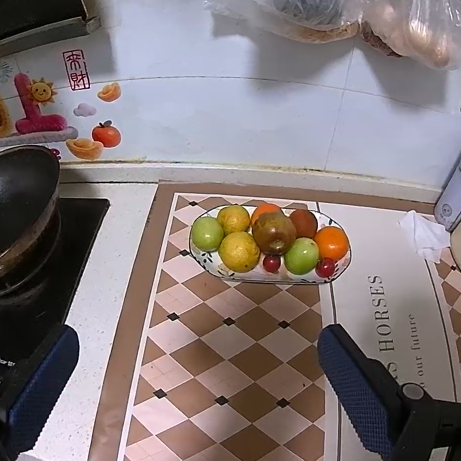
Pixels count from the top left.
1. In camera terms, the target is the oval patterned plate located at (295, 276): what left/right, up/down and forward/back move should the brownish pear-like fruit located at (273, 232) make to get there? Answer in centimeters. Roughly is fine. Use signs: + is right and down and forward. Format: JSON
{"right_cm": 5, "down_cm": 7, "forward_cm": 4}
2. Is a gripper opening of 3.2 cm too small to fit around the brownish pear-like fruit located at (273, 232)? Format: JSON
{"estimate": true}
